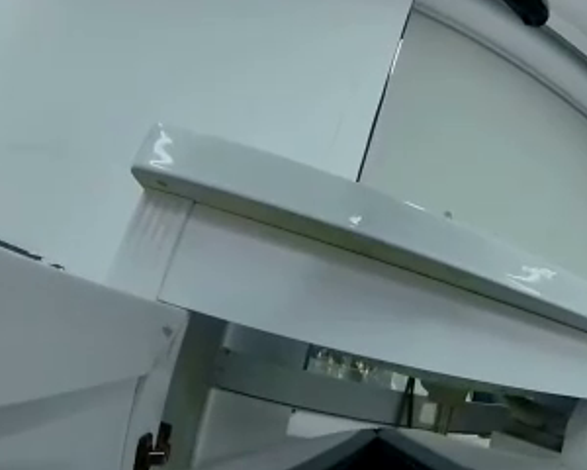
Depth-wise, the point at (582,194) or the point at (507,284): which comes first?
The point at (507,284).
Range to the point at (239,310) in cm?
Roughly 25.1 cm.
Estimate the distance between the camera and the point at (351,235). Report lengths in cm.
Roughly 24.9 cm.
From the camera, how far is the point at (132,130) in cm?
Roughly 88.0 cm.
Please report the distance between the lens and the point at (380,116). Report lengths in cm.
Roughly 119.6 cm.
How far off is the point at (460,155) from whoever took this picture in cm?
Roughly 115.9 cm.
